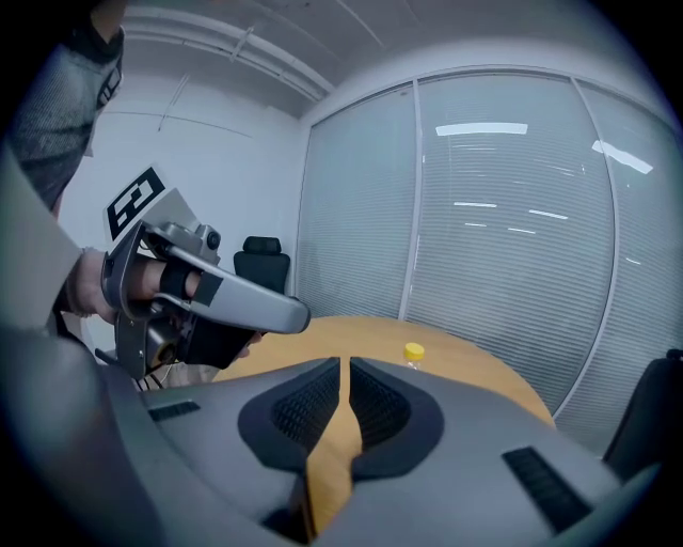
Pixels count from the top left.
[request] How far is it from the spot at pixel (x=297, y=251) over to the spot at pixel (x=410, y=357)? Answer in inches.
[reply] Roughly 57.0 in
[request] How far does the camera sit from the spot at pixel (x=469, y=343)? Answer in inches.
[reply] Roughly 25.0 in
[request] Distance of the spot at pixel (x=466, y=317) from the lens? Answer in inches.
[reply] Roughly 27.0 in
